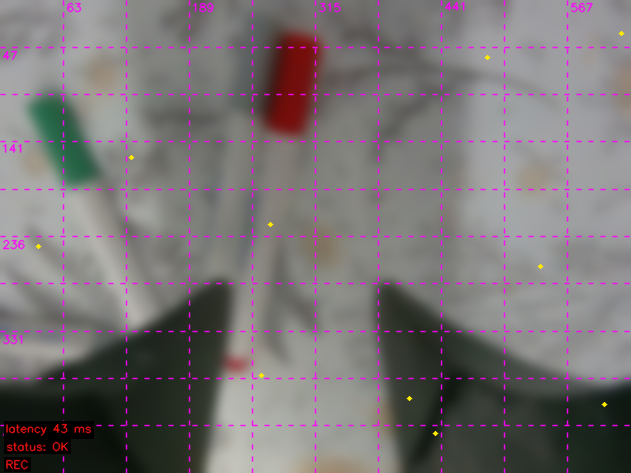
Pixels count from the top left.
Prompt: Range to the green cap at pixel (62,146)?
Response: 15.4 cm

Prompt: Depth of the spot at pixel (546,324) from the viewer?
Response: 17.7 cm

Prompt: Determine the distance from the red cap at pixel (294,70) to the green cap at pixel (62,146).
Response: 8.3 cm

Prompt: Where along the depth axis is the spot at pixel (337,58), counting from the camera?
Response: 15.0 cm

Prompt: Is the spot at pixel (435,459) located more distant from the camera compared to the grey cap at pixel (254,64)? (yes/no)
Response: no

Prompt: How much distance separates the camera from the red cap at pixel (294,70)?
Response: 14.4 cm

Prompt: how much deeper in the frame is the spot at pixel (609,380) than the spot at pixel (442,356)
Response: 9.9 cm

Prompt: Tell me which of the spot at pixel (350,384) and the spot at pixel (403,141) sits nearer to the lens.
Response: the spot at pixel (403,141)

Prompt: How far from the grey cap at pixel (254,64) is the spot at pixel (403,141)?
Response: 5.5 cm

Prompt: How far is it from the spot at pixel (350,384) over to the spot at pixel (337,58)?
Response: 12.5 cm

